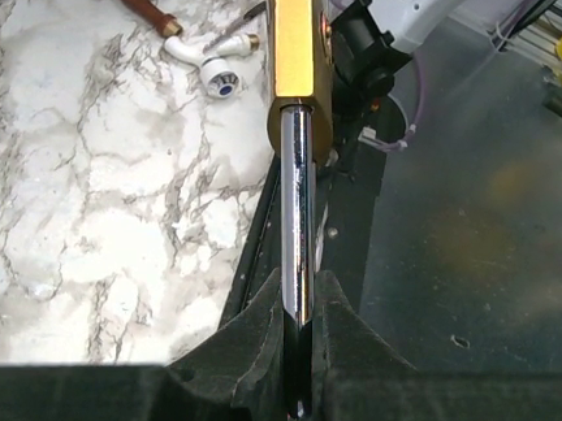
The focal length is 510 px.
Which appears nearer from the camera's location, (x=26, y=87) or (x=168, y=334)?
(x=168, y=334)

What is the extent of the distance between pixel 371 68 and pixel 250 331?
1.561ft

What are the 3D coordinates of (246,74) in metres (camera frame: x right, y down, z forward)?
(-0.041, -0.166, 0.630)

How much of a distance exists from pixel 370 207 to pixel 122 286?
11.57 inches

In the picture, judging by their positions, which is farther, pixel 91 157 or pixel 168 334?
pixel 91 157

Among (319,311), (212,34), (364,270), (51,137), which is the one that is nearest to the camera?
(319,311)

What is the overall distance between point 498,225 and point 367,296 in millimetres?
240

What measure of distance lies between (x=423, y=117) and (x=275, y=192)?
26.4 cm

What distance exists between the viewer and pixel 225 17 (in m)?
0.656

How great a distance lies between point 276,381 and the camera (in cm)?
7.2

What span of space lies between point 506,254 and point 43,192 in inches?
21.77

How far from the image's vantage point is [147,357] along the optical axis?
1.545ft

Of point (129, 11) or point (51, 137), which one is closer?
point (51, 137)

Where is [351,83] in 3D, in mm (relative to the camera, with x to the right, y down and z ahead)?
(76, -136, 543)

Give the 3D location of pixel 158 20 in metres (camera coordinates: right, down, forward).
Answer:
(-0.139, -0.217, 0.597)

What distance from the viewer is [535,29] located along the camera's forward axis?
34.29 inches

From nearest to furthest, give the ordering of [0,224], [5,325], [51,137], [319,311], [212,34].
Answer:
[319,311], [5,325], [0,224], [51,137], [212,34]

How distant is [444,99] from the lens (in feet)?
2.398

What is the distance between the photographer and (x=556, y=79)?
32.91 inches

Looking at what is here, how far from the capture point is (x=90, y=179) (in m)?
0.518

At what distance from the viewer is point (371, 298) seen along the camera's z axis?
22.27 inches

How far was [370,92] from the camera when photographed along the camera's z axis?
21.57 inches

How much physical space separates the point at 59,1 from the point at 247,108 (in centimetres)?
23.4
